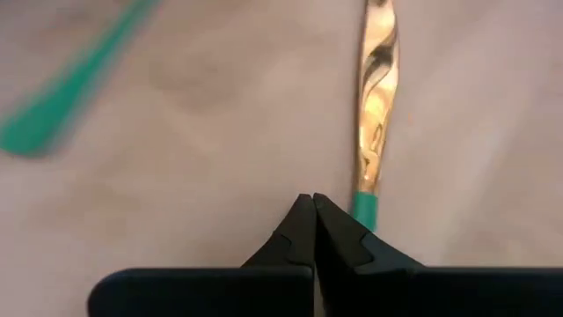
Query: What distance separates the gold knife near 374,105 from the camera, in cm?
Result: ~13.5 cm
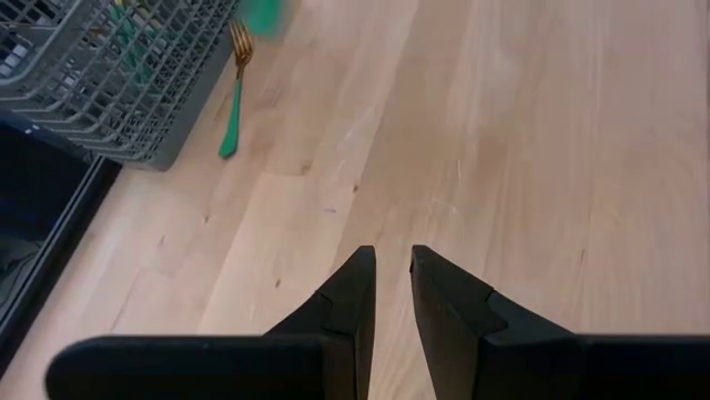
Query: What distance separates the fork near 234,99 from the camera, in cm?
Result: ~35.9 cm
